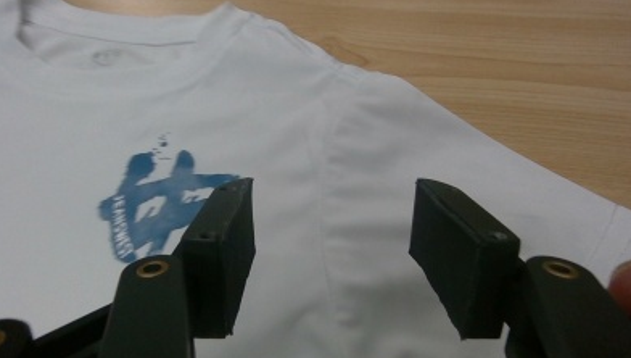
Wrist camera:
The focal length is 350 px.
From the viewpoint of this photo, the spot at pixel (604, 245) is 13 cm away.
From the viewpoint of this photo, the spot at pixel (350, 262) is 14 cm away.
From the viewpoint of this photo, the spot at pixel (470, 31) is 19 cm away.
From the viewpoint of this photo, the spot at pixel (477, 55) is 18 cm away.
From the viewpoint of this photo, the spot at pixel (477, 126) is 16 cm away.
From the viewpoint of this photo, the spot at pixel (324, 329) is 12 cm away.
